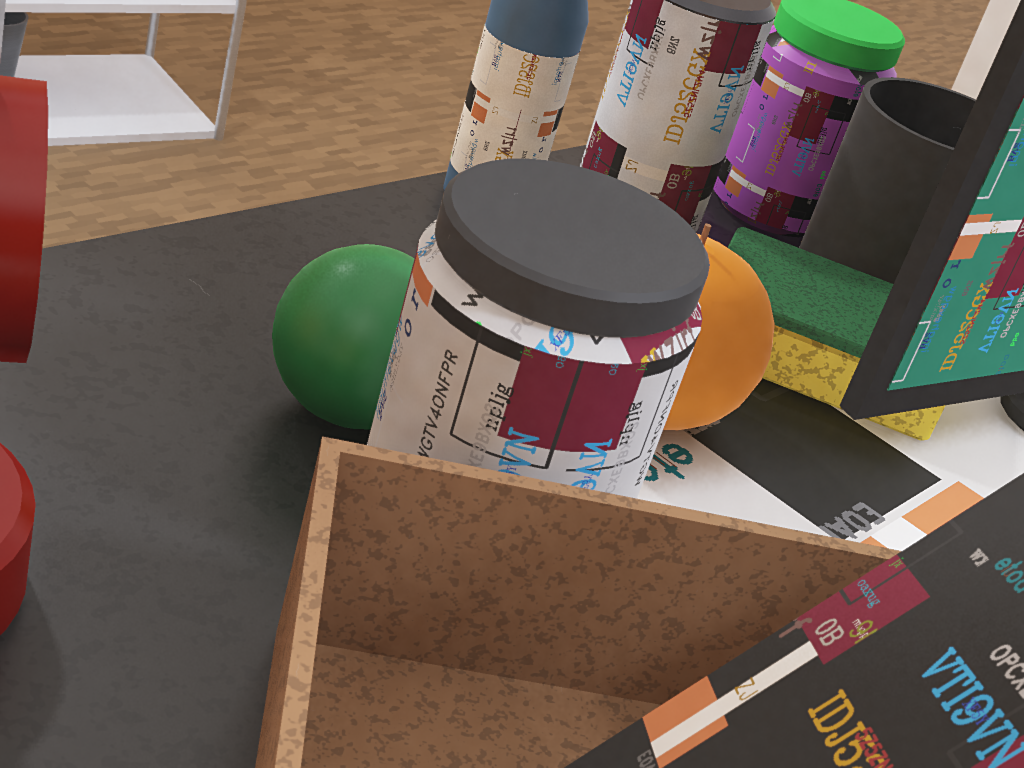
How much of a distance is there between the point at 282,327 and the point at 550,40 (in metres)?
0.223

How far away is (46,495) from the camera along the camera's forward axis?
0.505 m

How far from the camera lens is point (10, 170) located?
1.202ft

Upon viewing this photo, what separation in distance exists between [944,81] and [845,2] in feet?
7.916

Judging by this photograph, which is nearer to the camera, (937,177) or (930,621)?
(930,621)

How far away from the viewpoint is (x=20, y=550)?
43.8cm

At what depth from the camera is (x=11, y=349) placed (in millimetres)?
388

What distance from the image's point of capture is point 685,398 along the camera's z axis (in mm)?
590

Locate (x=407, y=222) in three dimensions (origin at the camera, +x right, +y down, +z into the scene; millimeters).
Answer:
(-48, -74, 722)

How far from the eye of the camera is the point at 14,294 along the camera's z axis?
372 mm

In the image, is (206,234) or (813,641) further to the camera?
(206,234)

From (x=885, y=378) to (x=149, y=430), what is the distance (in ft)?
0.820

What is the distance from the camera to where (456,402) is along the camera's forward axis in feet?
1.494

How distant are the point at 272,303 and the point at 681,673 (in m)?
0.244

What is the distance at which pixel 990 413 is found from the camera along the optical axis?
71.0 cm

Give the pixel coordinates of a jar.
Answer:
[544,327]

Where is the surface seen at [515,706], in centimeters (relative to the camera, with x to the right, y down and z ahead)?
(0.1, 9.7, 47.6)

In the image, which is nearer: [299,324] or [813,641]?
[813,641]
